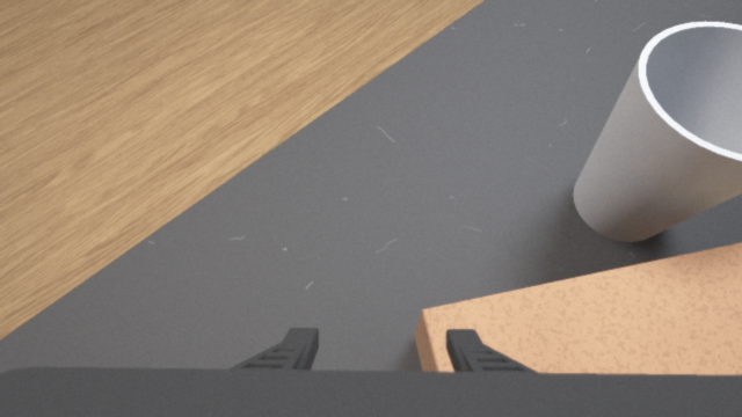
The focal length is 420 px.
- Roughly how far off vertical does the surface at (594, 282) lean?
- 89°
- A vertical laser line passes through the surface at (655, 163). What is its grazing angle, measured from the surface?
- 7°
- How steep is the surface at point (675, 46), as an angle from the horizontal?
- 83°
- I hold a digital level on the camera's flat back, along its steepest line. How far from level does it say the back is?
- 27°
